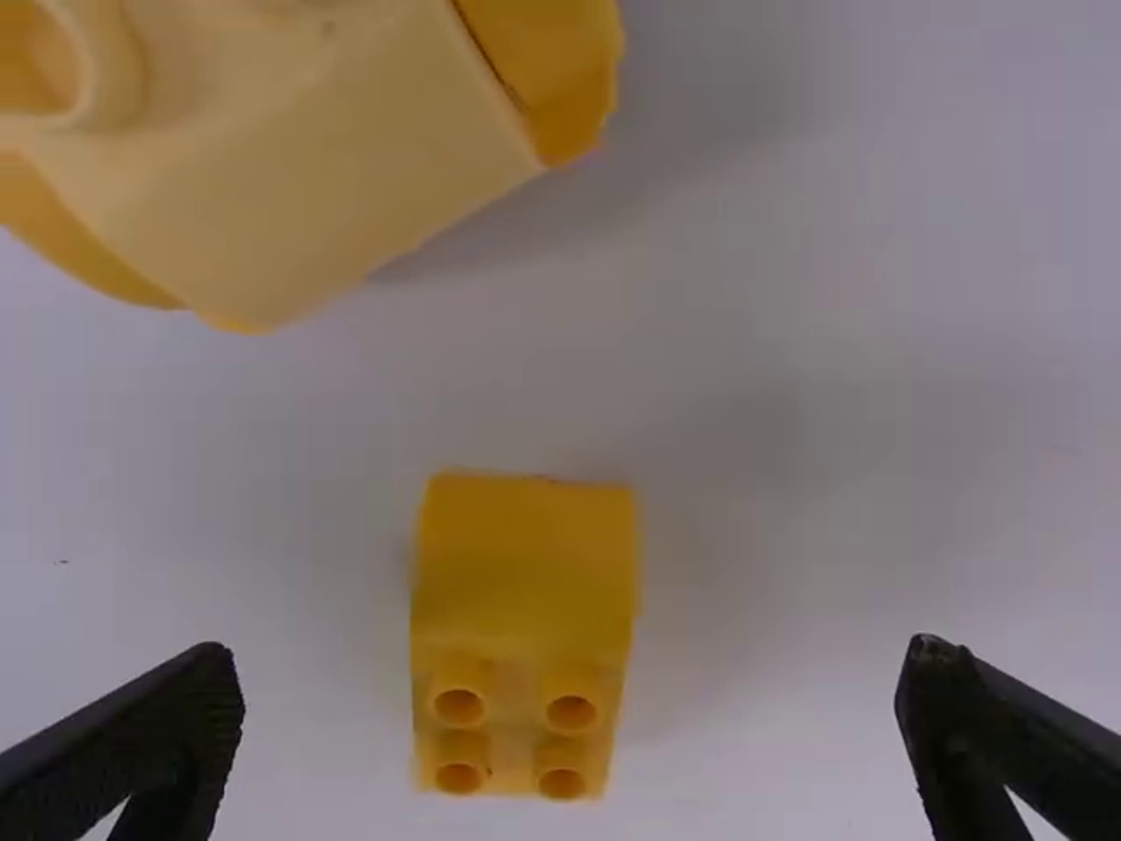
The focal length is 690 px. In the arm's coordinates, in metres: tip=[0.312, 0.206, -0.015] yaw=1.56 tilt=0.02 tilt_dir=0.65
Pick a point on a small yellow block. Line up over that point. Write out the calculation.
Small yellow block: at (522, 614)
Where the gripper would land: (567, 680)
Offset right in the image ≈ -0.005 m
Offset up in the image ≈ 0.011 m
Image right, in the arm's axes = (cos(yaw), sin(yaw)) = (cos(1.56), sin(1.56)) = (0.011, 1.000)
Image up, in the arm's axes = (-sin(yaw), cos(yaw)) = (-1.000, 0.011)
Move = offset right × image right + offset up × image up = -0.005 × (0.011, 1.000) + 0.011 × (-1.000, 0.011) = (-0.011, -0.005) m
Goal = tip + move = (0.312, 0.206) + (-0.011, -0.005) = (0.301, 0.201) m
Distance to move = √((-0.011)² + (-0.005)²) = 0.012 m
Lined up before moving (within 0.02 m)? 0.012 < 0.02, so yes
